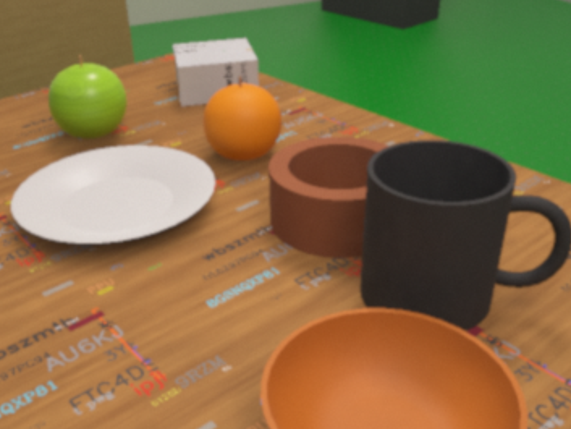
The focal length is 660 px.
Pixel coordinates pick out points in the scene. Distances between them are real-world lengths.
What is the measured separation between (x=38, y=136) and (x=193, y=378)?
403 millimetres

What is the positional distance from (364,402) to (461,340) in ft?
0.199

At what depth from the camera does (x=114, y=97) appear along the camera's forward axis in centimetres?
63.5

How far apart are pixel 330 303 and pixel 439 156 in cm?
11.7

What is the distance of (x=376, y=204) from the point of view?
38.3cm

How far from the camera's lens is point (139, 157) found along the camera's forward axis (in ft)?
1.943

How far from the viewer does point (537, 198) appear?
1.253ft

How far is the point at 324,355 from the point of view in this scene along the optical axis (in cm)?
36.1

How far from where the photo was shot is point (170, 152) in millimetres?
591

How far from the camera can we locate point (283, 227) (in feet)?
1.589

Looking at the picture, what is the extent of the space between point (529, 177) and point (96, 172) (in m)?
0.377

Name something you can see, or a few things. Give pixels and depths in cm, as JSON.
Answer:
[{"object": "bowl", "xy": [393, 408], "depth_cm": 34.6}, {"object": "plate", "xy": [112, 195], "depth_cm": 55.1}, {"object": "box", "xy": [212, 68], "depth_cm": 72.0}]

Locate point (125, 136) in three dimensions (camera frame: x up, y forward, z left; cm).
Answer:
(8.0, 66.6, 16.4)

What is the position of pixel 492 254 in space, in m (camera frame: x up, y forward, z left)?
(-0.023, 0.384, -0.118)

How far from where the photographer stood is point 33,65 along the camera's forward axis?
2.465m
